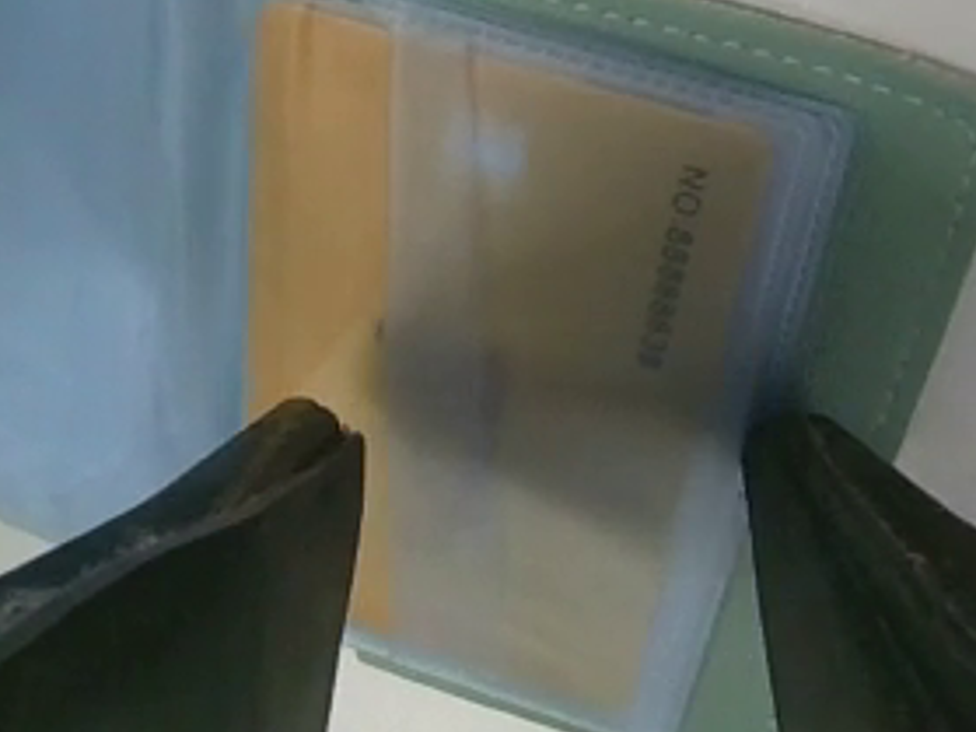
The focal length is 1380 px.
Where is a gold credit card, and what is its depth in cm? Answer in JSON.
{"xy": [501, 246], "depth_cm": 14.8}
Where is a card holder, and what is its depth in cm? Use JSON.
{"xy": [183, 138], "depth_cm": 15.5}
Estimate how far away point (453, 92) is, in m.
0.141
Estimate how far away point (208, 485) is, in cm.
10.9
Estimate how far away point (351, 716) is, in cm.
20.8
